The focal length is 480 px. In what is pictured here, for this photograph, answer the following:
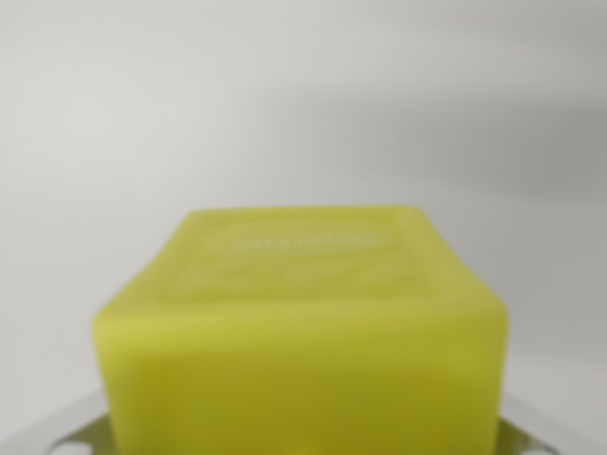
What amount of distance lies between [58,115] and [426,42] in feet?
0.79

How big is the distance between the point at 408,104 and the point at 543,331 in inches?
7.73

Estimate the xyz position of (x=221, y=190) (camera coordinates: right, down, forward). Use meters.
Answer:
(-0.062, -0.027, 0.331)

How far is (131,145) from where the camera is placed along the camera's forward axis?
323 mm

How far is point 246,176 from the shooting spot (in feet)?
1.08

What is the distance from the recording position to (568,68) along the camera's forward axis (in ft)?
1.00

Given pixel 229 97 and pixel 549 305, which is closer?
pixel 229 97

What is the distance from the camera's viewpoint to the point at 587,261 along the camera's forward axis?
1.119 feet

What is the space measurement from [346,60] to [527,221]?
166 mm

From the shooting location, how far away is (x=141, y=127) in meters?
0.32

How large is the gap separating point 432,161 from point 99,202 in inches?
9.09

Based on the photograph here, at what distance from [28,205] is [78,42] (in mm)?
117

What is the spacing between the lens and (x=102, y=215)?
1.108 feet

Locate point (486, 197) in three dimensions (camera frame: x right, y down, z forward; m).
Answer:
(0.120, -0.022, 0.331)

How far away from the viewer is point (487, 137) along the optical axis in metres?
0.32

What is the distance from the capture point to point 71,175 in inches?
12.97

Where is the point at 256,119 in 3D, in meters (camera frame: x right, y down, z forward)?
(-0.036, -0.072, 0.316)

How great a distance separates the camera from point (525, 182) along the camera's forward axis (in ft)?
1.07

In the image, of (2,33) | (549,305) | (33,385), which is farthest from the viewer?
(33,385)

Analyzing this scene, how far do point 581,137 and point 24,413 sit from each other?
0.46m

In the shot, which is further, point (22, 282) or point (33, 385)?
point (33, 385)

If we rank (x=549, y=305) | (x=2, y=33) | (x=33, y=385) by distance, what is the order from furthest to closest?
(x=33, y=385), (x=549, y=305), (x=2, y=33)
